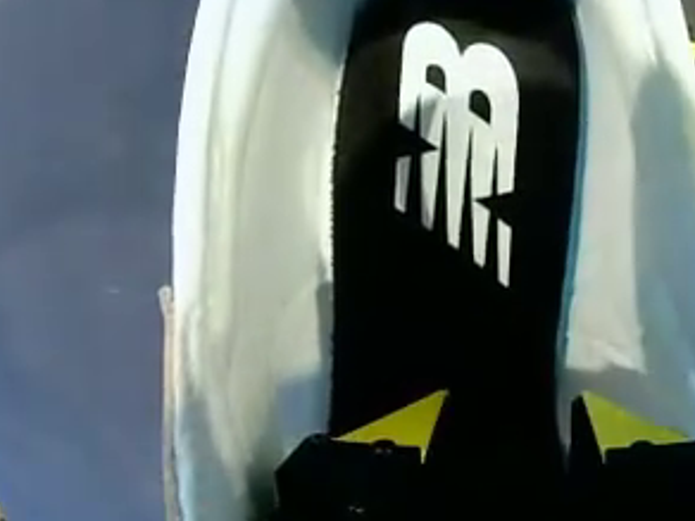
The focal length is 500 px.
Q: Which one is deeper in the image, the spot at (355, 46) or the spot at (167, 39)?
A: spot at (167, 39)
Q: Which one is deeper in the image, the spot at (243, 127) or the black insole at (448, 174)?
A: black insole at (448, 174)
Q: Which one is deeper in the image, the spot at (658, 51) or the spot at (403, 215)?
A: spot at (403, 215)
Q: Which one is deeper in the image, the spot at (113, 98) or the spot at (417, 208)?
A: spot at (113, 98)
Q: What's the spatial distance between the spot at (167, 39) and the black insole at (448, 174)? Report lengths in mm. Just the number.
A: 131
